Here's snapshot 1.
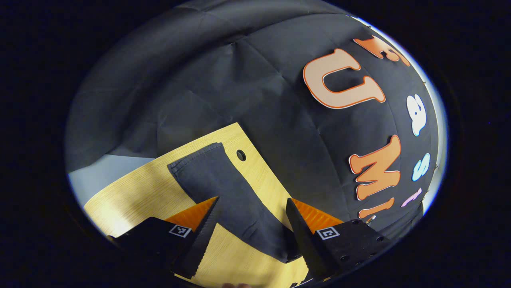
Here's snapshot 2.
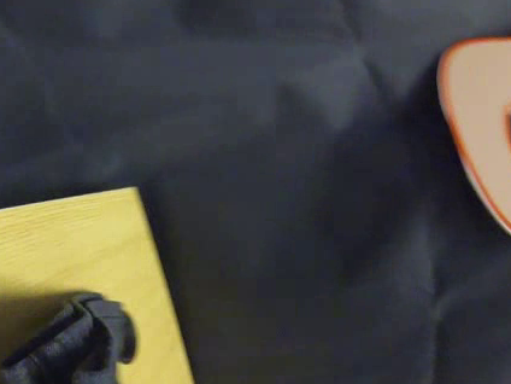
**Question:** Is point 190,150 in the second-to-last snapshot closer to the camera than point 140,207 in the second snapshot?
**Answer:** yes

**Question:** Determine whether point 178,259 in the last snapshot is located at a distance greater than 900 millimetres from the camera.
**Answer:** no

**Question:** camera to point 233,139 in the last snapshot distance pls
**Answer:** 479 millimetres

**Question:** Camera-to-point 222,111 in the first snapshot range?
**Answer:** 656 millimetres

